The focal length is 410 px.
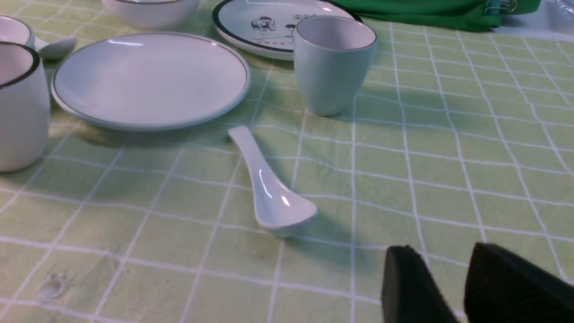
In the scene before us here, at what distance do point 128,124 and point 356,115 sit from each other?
0.693 ft

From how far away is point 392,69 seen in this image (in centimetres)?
49.1

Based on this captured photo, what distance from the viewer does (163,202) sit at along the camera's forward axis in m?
0.298

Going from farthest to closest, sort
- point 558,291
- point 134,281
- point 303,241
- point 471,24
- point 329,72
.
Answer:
1. point 471,24
2. point 329,72
3. point 303,241
4. point 134,281
5. point 558,291

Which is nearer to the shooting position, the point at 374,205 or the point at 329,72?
the point at 374,205

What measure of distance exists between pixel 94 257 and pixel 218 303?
0.281 ft

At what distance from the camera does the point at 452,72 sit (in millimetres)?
497

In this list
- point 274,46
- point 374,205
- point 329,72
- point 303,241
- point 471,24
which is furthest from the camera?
point 471,24

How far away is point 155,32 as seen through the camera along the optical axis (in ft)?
1.492

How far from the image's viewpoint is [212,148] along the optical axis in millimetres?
349

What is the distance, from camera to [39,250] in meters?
0.258

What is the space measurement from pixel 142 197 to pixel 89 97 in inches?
5.39

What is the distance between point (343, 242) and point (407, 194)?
7.9cm

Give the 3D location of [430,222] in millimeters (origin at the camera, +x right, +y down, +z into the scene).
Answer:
(103, 40, 309)

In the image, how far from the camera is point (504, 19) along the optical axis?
0.648 metres

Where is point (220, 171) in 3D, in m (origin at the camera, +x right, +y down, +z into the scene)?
(-0.060, 0.002, 0.328)

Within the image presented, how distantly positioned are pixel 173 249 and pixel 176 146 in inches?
4.25

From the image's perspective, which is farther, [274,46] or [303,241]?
[274,46]

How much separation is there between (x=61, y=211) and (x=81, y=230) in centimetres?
2.5

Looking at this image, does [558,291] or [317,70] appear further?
[317,70]

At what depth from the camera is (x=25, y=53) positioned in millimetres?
293

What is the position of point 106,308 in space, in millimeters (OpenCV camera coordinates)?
(-108, 80, 234)

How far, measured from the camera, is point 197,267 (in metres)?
0.260
